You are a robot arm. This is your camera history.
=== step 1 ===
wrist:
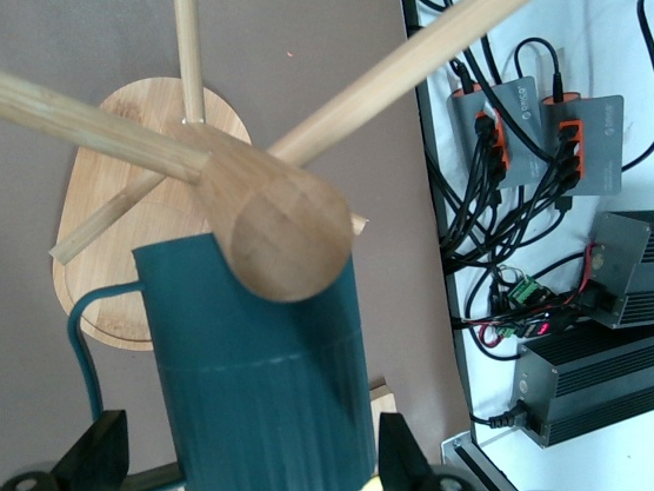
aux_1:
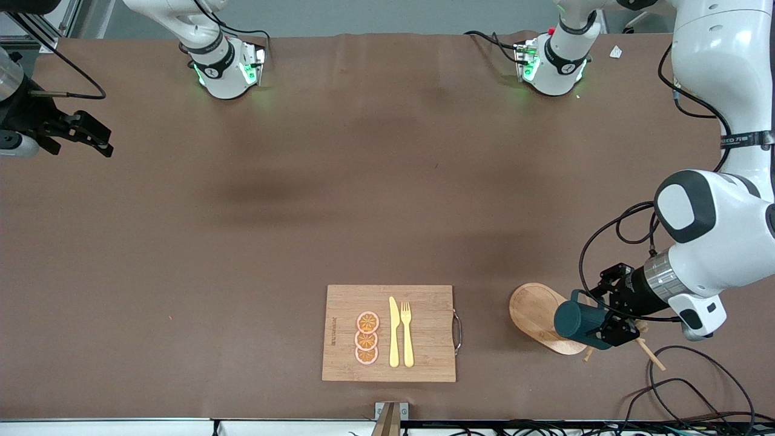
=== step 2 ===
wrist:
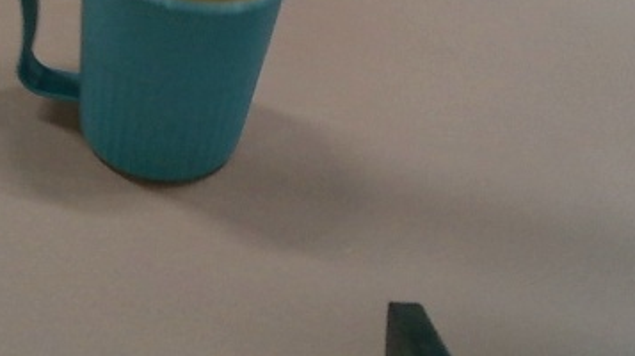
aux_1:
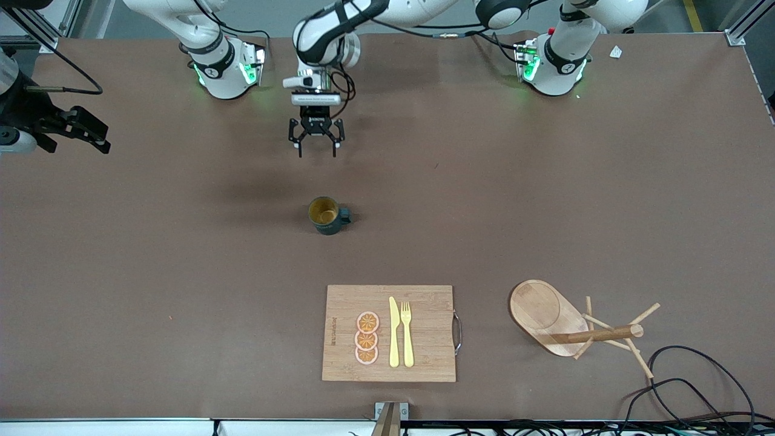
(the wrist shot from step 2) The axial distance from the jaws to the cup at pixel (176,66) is 98 millimeters.
